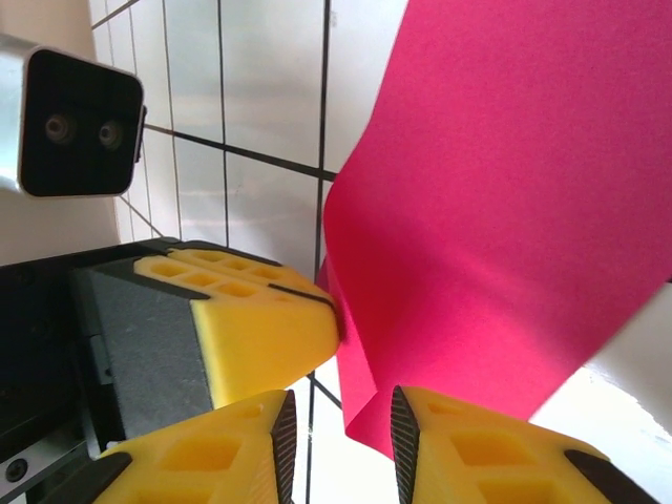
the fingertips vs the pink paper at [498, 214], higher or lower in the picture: Lower.
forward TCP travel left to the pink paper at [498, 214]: 3.4 cm.
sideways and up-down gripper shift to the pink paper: Right: 4.0 cm / up: 3.4 cm.
